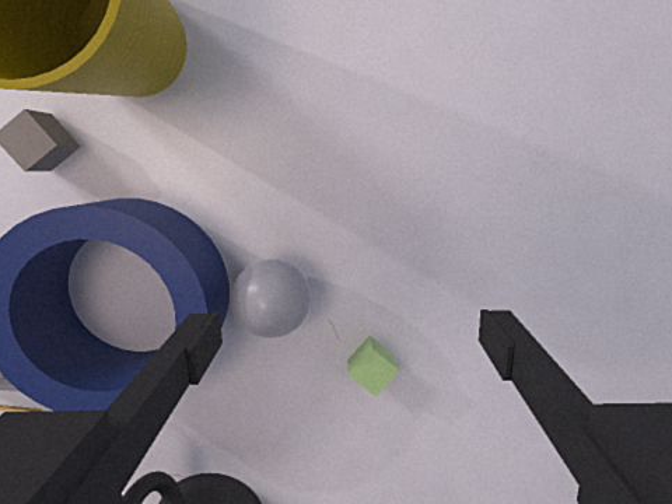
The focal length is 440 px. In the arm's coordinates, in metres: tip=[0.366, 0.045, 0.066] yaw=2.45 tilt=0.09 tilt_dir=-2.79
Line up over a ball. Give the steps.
Ball: pixel (270, 298)
Spot straight below the gripper: (339, 238)
Gap right in the image ≈ -0.035 m
Gap up in the image ≈ -0.022 m
Image right, in the arm's axes = (cos(yaw), sin(yaw)) = (cos(2.45), sin(2.45)) = (-0.770, 0.638)
Image up, in the arm's axes = (-sin(yaw), cos(yaw)) = (-0.638, -0.770)
Move = gap right * image right + gap up * image up = -0.035 * (-0.770, 0.638) + (-0.022) * (-0.638, -0.770) = (0.041, -0.005) m
Goal = tip + move = (0.366, 0.045) + (0.041, -0.005) = (0.407, 0.040) m
Length of the move = sqrt(0.041^2 + (-0.005)^2) = 0.041 m
Lined up before the move (within 0.02 m)? 0.041 >= 0.02, so no
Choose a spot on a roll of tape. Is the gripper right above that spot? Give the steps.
Roll of tape: pixel (44, 311)
Spot straight below the gripper: (339, 238)
Gap right in the image ≈ -0.155 m
Gap up in the image ≈ -0.034 m
Image right, in the arm's axes = (cos(yaw), sin(yaw)) = (cos(2.45), sin(2.45)) = (-0.770, 0.638)
Image up, in the arm's axes = (-sin(yaw), cos(yaw)) = (-0.638, -0.770)
Move = gap right * image right + gap up * image up = -0.155 * (-0.770, 0.638) + (-0.034) * (-0.638, -0.770) = (0.141, -0.073) m
Goal = tip + move = (0.366, 0.045) + (0.141, -0.073) = (0.507, -0.028) m
Length of the move = sqrt(0.141^2 + (-0.073)^2) = 0.159 m
Lined up (within 0.02 m)? 0.159 >= 0.02, so no
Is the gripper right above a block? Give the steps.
Block: pixel (373, 366)
Spot straight below the gripper: (339, 238)
Gap right in the image ≈ 0.018 m
Gap up in the image ≈ -0.071 m
Image right, in the arm's axes = (cos(yaw), sin(yaw)) = (cos(2.45), sin(2.45)) = (-0.770, 0.638)
Image up, in the arm's axes = (-sin(yaw), cos(yaw)) = (-0.638, -0.770)
Move = gap right * image right + gap up * image up = 0.018 * (-0.770, 0.638) + (-0.071) * (-0.638, -0.770) = (0.031, 0.066) m
Goal = tip + move = (0.366, 0.045) + (0.031, 0.066) = (0.397, 0.111) m
Length of the move = sqrt(0.031^2 + 0.066^2) = 0.073 m
Lined up (within 0.02 m)? 0.073 >= 0.02, so no
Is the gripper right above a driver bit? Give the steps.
Driver bit: pixel (7, 408)
Spot straight below the gripper: (339, 238)
Gap right in the image ≈ -0.198 m
Gap up in the image ≈ -0.100 m
Image right, in the arm's axes = (cos(yaw), sin(yaw)) = (cos(2.45), sin(2.45)) = (-0.770, 0.638)
Image up, in the arm's axes = (-sin(yaw), cos(yaw)) = (-0.638, -0.770)
Move = gap right * image right + gap up * image up = -0.198 * (-0.770, 0.638) + (-0.100) * (-0.638, -0.770) = (0.216, -0.049) m
Goal = tip + move = (0.366, 0.045) + (0.216, -0.049) = (0.582, -0.004) m
Length of the move = sqrt(0.216^2 + (-0.049)^2) = 0.221 m
Lined up (within 0.02 m)? 0.221 >= 0.02, so no
